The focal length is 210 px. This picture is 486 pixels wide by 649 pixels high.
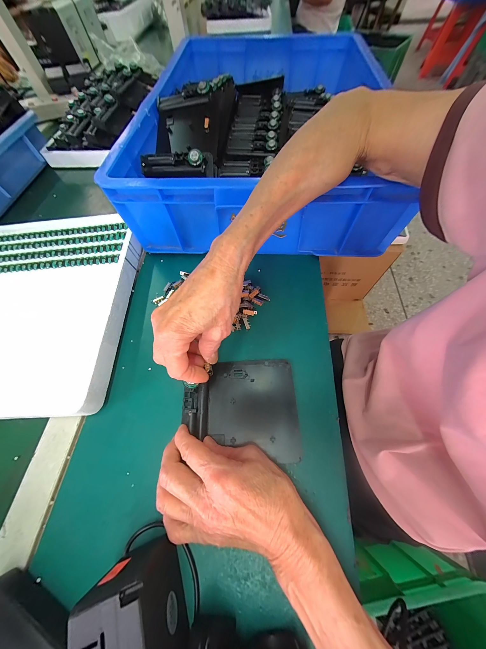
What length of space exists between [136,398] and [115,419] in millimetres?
30

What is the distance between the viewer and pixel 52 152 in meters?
0.490

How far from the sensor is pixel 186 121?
13.88 inches

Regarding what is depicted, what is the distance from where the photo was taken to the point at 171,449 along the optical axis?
201 mm

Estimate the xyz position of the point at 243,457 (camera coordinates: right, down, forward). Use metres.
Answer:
(0.000, 0.121, 0.186)

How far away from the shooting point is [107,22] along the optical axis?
3.176 ft

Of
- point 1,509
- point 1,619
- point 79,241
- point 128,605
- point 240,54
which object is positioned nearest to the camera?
point 128,605

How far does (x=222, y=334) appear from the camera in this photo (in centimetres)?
18.4

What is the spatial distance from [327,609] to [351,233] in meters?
0.371

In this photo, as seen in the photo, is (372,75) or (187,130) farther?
(372,75)

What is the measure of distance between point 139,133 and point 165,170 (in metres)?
0.071

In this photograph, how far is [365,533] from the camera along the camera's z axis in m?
0.339

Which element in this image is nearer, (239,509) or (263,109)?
(239,509)

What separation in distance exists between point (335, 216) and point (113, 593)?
404 mm

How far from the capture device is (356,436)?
0.323 m

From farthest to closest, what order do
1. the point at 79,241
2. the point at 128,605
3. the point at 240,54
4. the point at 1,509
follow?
the point at 240,54 > the point at 79,241 > the point at 1,509 > the point at 128,605

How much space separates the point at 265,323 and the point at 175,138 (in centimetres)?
36.0

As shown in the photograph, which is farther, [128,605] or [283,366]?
[283,366]

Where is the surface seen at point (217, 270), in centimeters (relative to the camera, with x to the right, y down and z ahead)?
(-2.0, -4.3, 16.3)

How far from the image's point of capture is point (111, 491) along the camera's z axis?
21.2 cm

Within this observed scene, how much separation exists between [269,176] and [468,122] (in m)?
0.136

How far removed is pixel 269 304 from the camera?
30.2 cm

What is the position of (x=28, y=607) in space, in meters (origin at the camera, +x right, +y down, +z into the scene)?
(-0.174, 0.229, 0.166)
